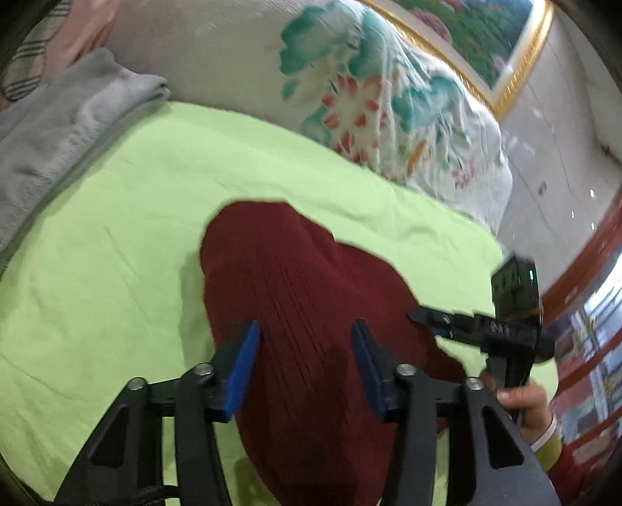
Q: Locate a light green bedsheet with one point.
A: (116,232)
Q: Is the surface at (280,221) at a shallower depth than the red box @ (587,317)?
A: not in view
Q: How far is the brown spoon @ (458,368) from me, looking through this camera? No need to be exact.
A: not visible
Q: Find the depth of the dark red ribbed knit garment @ (296,311). No need to be exact.
A: ~14 centimetres
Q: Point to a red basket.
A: not visible
